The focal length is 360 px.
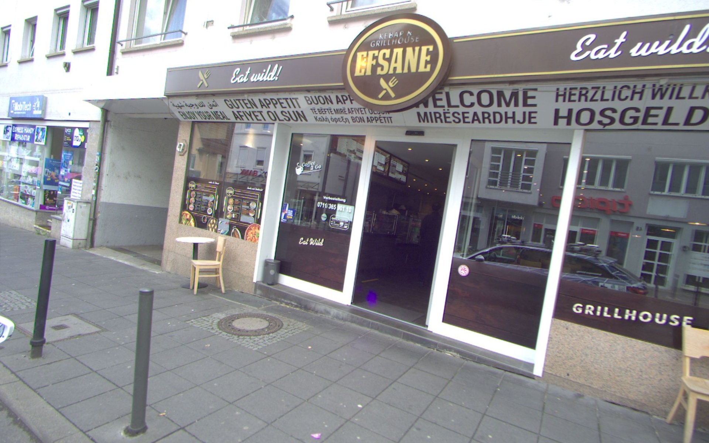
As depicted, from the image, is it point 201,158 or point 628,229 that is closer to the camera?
point 201,158

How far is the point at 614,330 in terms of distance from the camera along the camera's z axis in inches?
134

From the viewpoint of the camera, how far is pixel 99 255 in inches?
311

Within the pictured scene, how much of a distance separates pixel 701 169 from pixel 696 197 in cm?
277

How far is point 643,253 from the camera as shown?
11393 millimetres

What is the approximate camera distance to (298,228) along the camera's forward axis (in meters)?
5.73

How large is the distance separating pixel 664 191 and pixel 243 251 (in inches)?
303

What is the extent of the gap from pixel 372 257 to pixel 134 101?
5659mm

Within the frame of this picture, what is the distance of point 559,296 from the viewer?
144 inches

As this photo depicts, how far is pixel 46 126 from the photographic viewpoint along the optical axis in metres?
10.0

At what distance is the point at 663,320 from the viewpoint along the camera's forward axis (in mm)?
3233

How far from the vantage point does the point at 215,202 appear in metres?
6.36

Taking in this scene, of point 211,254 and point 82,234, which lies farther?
point 82,234

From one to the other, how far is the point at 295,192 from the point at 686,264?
28.3 ft

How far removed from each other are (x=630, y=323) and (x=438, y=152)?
412 cm

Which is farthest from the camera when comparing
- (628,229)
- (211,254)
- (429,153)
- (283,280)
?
(628,229)

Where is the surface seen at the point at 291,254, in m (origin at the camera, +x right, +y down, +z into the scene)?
(-1.03, 0.36, 5.78)

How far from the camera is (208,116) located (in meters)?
6.40

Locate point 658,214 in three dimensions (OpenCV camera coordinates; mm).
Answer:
(8404, -461, 10110)

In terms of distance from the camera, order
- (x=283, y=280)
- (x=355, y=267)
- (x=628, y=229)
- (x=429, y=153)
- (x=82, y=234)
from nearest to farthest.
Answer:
(x=355, y=267) < (x=283, y=280) < (x=429, y=153) < (x=82, y=234) < (x=628, y=229)

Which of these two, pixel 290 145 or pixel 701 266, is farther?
pixel 701 266

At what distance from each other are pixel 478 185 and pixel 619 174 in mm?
2593

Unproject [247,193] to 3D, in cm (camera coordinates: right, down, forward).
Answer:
(-176, -58, 591)
